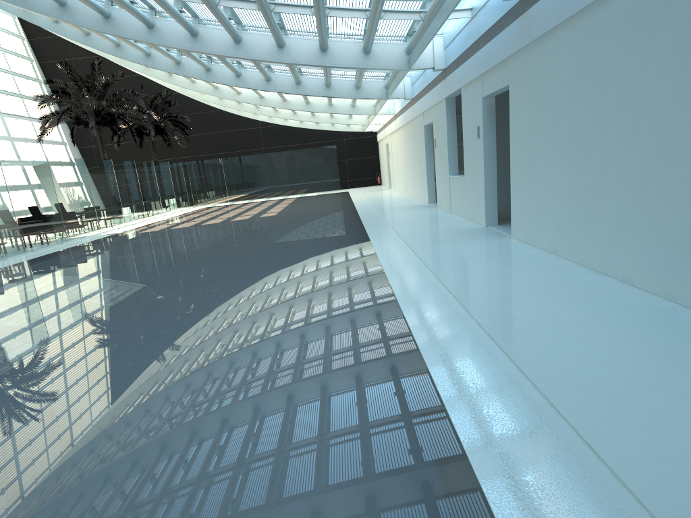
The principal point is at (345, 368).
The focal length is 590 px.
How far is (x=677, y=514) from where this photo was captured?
2200 mm

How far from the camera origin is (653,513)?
2.22 m

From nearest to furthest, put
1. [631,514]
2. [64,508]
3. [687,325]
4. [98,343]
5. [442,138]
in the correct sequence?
[631,514]
[64,508]
[687,325]
[98,343]
[442,138]

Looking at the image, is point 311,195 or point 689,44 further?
point 311,195

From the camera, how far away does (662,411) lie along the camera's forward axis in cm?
303

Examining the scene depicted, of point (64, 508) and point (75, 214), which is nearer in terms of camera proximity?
point (64, 508)

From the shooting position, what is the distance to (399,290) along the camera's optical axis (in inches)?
265

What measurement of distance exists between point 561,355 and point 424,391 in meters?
1.02

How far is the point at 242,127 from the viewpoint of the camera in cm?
3662

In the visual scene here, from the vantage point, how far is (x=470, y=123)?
11.5 meters

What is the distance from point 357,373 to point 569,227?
420 centimetres

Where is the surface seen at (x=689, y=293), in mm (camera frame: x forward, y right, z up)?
(4674, 2737, 594)

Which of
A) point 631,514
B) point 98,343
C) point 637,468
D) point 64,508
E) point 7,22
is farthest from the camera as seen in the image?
point 7,22

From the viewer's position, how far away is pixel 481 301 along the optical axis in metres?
5.67

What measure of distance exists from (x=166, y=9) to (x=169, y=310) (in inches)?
279

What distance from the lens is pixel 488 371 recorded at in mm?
3903

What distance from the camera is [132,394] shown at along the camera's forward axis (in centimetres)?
428

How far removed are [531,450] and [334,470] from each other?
959 millimetres

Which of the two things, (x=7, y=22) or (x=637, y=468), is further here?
(x=7, y=22)

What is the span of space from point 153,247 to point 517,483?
14.0 m

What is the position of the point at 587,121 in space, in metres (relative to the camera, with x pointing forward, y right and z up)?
(6.23, 2.56, 2.61)

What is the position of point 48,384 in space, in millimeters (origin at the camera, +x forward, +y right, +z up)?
(4736, -2387, -132)

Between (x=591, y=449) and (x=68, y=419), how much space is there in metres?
3.24
